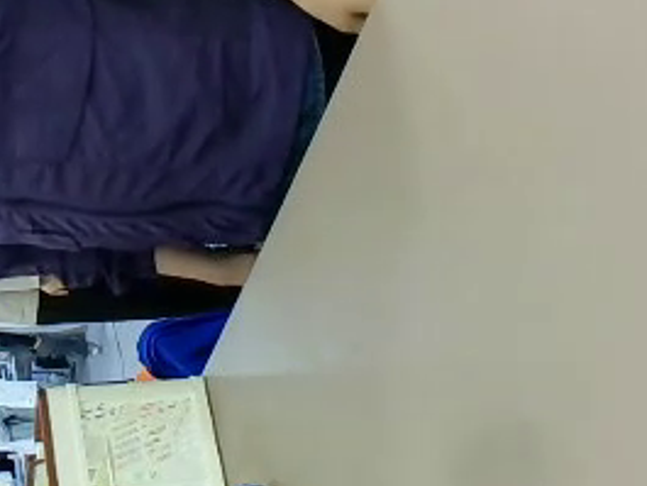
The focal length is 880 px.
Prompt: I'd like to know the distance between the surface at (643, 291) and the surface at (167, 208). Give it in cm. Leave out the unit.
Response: 57.1

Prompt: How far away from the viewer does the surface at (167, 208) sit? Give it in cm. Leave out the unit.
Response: 87.6

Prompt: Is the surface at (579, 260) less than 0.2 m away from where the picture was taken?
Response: no

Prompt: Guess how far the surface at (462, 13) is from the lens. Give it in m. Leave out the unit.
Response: 0.529

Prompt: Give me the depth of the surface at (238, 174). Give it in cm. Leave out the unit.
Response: 86.0

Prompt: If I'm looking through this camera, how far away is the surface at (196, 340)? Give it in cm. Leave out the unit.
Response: 180.7

